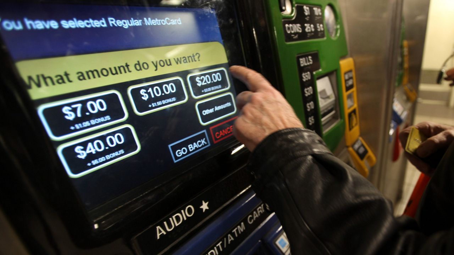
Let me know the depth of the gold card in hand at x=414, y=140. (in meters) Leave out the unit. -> 0.521
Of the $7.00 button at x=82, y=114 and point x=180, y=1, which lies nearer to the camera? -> $7.00 button at x=82, y=114
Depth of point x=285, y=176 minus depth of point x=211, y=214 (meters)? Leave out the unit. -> -0.047
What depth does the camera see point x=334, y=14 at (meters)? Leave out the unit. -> 0.551
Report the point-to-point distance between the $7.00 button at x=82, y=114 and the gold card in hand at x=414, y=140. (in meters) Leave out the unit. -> 0.554
